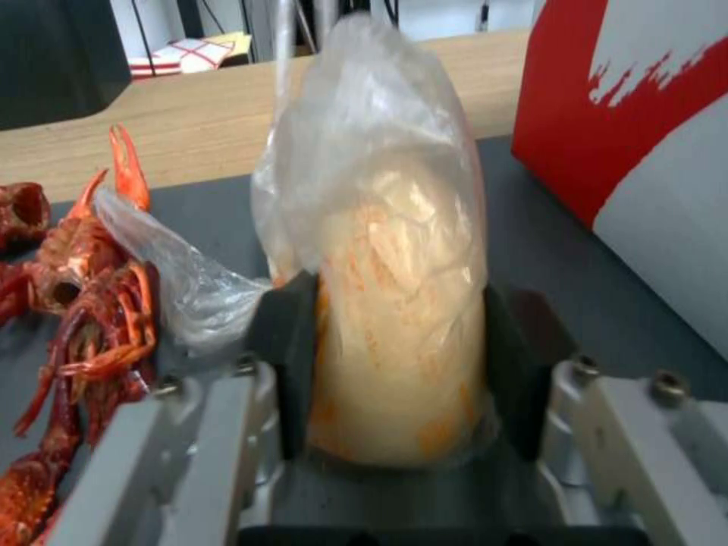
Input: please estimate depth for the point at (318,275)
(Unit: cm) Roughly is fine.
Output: Roughly 11 cm.
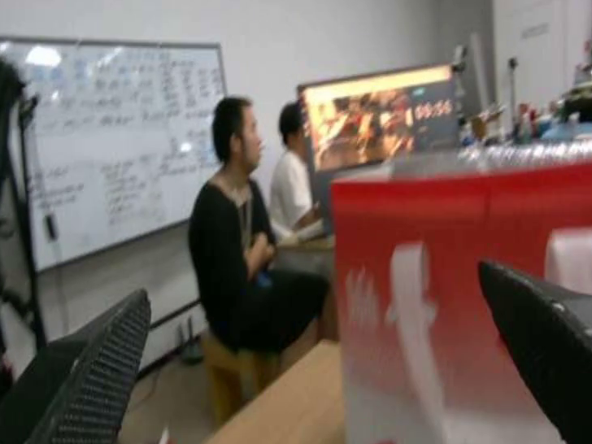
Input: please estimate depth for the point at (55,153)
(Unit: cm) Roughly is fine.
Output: Roughly 209 cm.
